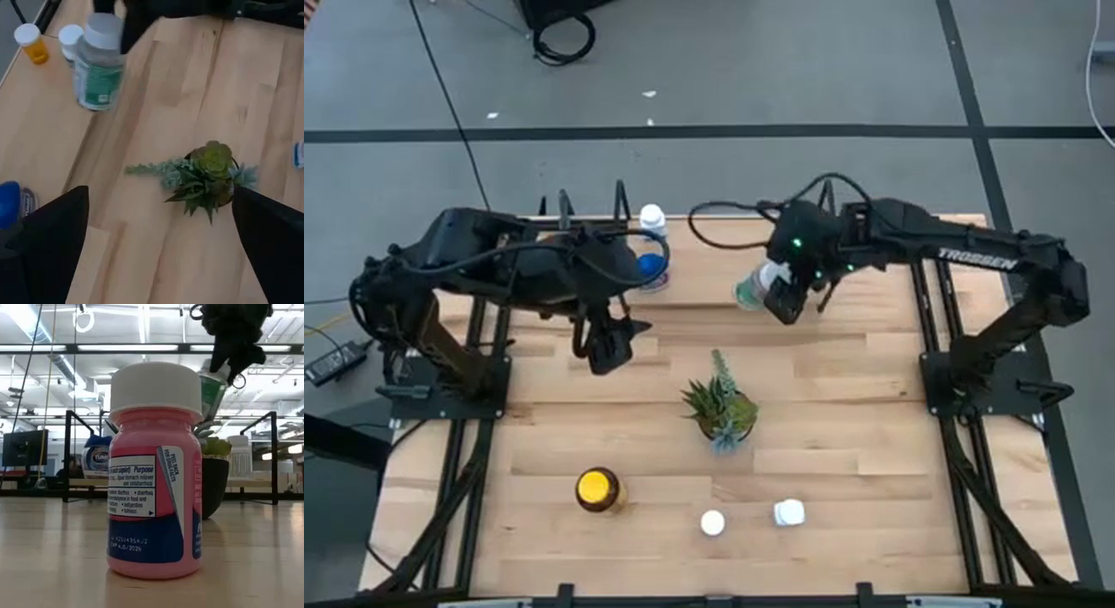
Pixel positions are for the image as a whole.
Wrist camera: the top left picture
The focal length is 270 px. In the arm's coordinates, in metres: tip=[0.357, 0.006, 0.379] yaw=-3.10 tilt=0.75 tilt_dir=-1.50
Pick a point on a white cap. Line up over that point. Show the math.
White cap: at (103, 32)
Where the gripper would land: (154, 254)
Error right in the image ≈ -0.054 m
Error up in the image ≈ 0.215 m
Image right, in the arm's axes = (cos(yaw), sin(yaw)) = (cos(-3.10), sin(-3.10)) = (-0.999, -0.042)
Image up, in the arm's axes = (-sin(yaw), cos(yaw)) = (0.042, -0.999)
Move = error right * image right + error up * image up = -0.054 * (-0.999, -0.042) + 0.215 * (0.042, -0.999) = (0.063, -0.213) m
New position = tip + move = (0.357, 0.006) + (0.063, -0.213) = (0.420, -0.207) m
Length of the move = sqrt(0.063^2 + (-0.213)^2) = 0.222 m
Lined up already (within 0.02 m)? 0.222 >= 0.02, so no
